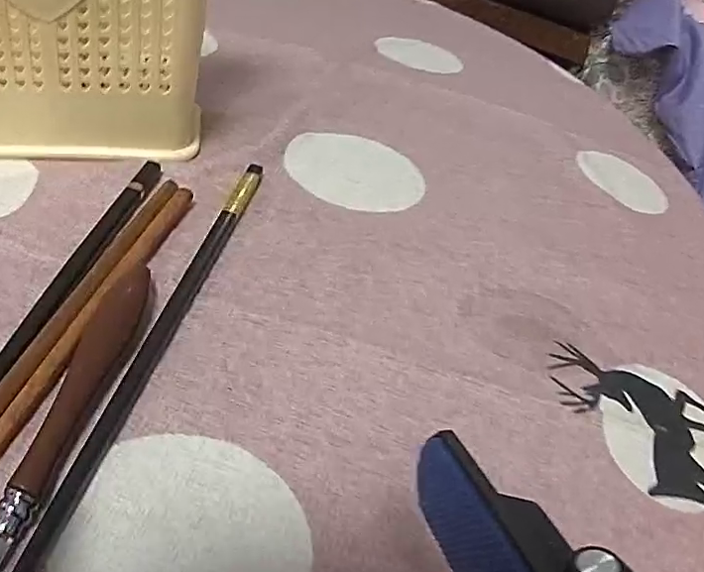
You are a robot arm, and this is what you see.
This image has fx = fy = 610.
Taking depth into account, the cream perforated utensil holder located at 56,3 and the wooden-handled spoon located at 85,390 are 6.2 inches apart.
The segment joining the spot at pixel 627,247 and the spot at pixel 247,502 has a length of 9.5 inches.
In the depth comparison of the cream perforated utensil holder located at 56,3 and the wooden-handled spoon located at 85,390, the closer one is the wooden-handled spoon.
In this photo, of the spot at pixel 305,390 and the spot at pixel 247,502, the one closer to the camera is the spot at pixel 247,502.
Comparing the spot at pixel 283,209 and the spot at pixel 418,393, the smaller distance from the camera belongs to the spot at pixel 418,393.
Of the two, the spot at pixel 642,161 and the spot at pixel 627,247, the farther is the spot at pixel 642,161.
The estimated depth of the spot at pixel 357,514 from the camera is 6.5 inches.
